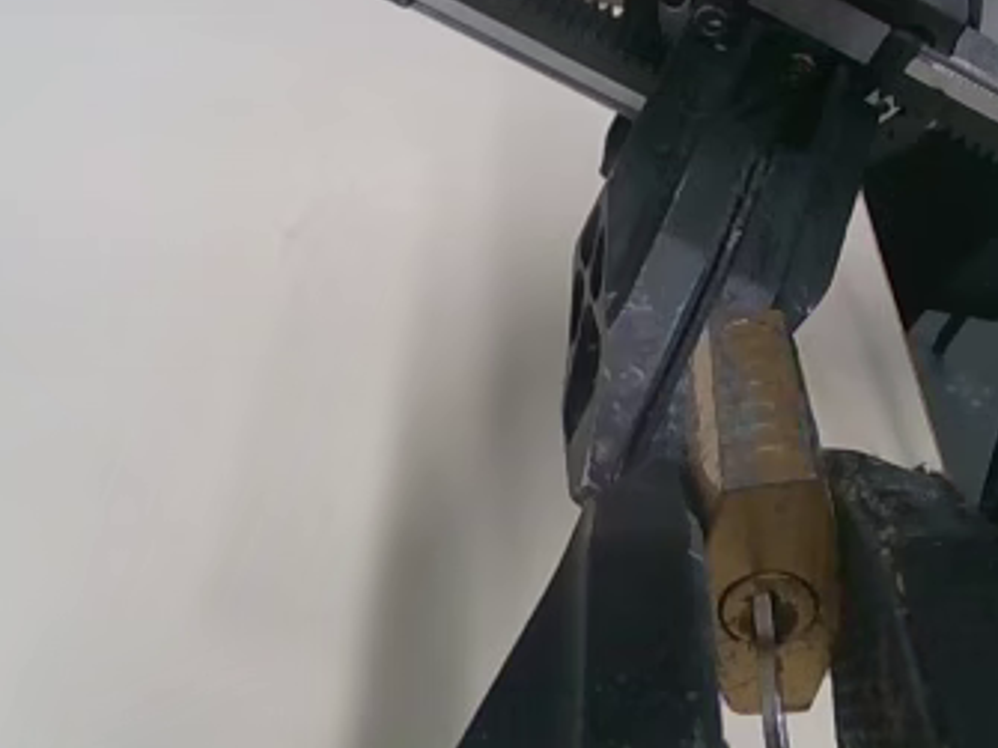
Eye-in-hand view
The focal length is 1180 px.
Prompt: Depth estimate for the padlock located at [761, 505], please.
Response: Somewhere near 8.3 cm.

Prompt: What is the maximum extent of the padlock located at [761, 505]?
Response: 3.6 cm, roughly.

